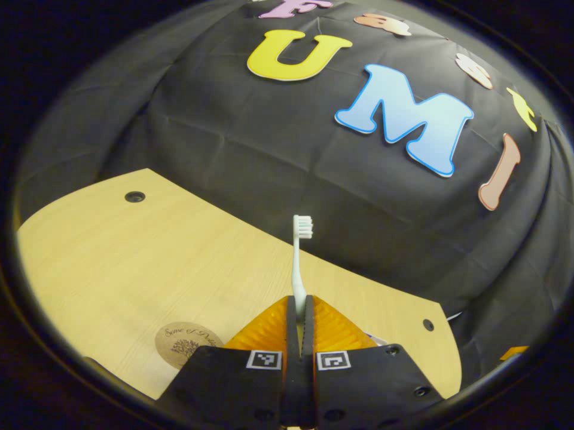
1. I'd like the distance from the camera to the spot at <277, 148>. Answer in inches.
About 23.2 in
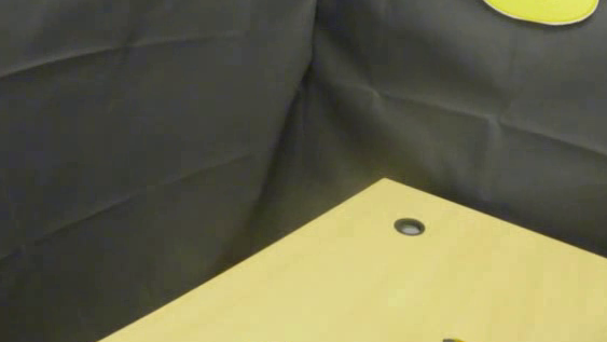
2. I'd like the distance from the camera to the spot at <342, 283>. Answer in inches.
About 18.7 in
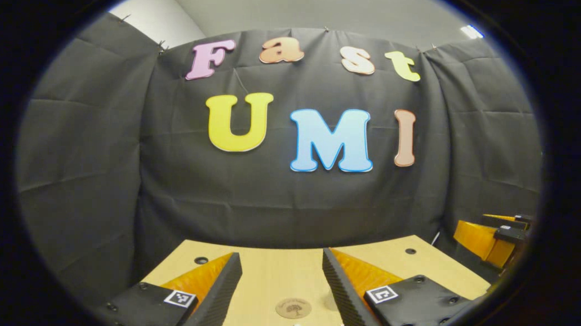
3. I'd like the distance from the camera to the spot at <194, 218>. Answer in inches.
About 34.2 in
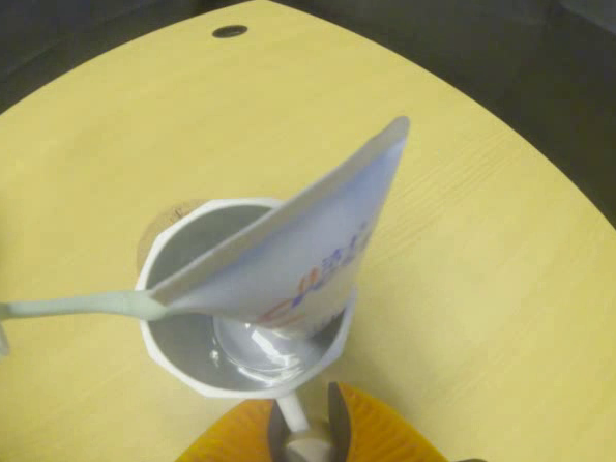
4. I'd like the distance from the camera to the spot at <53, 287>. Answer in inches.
About 8.9 in
